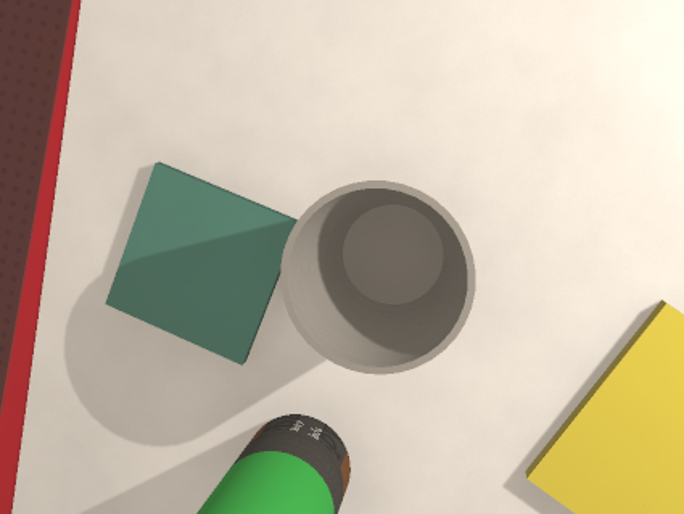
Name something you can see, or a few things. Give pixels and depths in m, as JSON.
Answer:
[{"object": "can", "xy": [253, 498], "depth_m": 0.325}, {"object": "cup", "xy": [377, 277], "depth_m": 0.410}, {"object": "tile", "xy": [200, 263], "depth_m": 0.419}]

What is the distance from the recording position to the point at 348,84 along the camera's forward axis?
404 millimetres

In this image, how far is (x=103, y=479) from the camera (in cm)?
45.0

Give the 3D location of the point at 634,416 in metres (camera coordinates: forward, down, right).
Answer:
(0.396, 0.072, 0.133)

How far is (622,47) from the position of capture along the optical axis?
1.262 ft

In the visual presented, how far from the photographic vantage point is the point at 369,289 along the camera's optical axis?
41.2 cm

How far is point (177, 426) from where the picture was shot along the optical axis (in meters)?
0.440

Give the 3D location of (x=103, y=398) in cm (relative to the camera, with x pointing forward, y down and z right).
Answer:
(44.4, 7.4, -12.5)

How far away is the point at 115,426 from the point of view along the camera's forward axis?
44.5 centimetres

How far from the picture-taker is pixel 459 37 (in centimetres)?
39.4

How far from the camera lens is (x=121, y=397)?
443 millimetres
